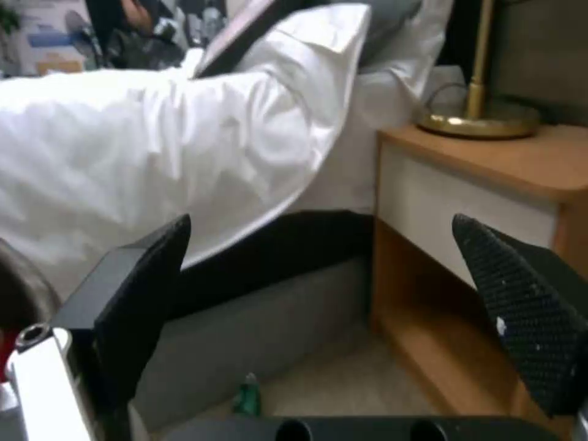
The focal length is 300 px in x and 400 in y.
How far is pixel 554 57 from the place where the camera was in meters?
0.617

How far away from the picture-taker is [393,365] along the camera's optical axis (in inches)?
29.86

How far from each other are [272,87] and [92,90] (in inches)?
11.99

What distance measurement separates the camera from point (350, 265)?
767 mm

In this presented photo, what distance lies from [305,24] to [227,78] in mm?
166

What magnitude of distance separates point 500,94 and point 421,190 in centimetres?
37.1

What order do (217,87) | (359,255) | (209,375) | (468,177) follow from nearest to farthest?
(468,177)
(217,87)
(209,375)
(359,255)

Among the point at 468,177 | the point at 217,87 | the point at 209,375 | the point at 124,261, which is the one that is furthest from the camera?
the point at 209,375

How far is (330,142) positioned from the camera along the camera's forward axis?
1.751ft

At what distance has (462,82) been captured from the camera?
724 millimetres

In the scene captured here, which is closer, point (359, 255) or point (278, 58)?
point (278, 58)

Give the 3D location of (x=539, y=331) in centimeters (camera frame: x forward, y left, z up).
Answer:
(7.8, -6.5, -2.2)

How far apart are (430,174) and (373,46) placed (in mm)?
251

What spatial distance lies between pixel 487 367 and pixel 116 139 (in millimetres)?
816

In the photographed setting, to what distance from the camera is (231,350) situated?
0.658 metres

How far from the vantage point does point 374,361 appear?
77.5cm

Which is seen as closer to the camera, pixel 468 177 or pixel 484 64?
pixel 468 177

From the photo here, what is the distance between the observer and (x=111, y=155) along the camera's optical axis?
0.474 m

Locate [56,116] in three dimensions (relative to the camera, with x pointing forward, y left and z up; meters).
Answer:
(0.467, 0.375, 0.123)

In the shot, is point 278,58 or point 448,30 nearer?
point 278,58

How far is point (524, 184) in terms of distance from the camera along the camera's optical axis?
1.235 ft

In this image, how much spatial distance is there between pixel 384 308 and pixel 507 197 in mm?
461

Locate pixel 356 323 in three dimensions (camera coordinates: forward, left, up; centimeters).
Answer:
(87.0, -18.1, -22.7)
